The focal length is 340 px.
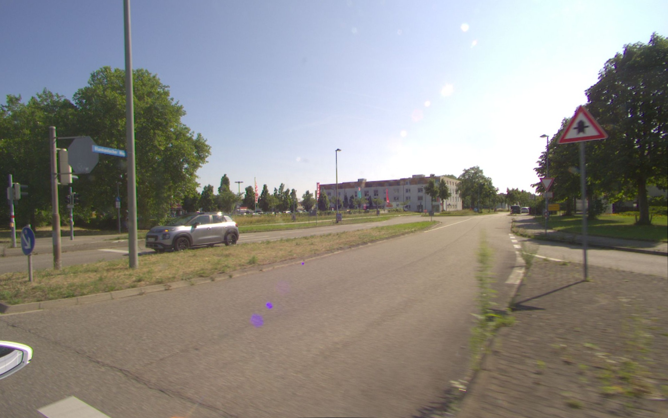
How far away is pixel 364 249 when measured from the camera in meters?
13.9

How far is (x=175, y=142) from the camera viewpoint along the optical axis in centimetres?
3414

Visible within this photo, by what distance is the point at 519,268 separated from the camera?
30.4 ft

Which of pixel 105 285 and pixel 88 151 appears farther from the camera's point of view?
pixel 88 151

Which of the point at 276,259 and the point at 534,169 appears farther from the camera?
the point at 534,169

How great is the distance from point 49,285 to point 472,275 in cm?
918

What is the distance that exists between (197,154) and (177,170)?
3613 mm

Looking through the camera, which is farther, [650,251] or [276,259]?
[650,251]

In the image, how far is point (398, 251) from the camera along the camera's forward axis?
529 inches

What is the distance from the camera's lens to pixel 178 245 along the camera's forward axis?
1394cm

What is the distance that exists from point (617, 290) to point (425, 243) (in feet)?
34.2

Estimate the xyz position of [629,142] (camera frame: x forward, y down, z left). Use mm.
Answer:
(21446, -4411, -18519)

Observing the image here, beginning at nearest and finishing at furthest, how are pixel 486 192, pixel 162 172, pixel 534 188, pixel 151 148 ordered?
1. pixel 151 148
2. pixel 162 172
3. pixel 534 188
4. pixel 486 192

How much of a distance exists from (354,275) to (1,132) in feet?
157

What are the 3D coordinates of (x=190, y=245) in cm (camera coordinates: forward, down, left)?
(1450, 121, 610)

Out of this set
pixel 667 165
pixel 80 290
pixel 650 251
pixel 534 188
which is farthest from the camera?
pixel 534 188

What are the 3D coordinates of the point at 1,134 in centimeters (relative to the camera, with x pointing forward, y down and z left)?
(3753, -856, 3659)

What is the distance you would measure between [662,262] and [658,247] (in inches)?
137

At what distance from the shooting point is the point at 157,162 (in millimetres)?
33322

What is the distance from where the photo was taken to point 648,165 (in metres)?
20.0

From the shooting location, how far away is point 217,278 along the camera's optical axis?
8019 millimetres

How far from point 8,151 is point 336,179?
115 feet

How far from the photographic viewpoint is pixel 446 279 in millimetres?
7875
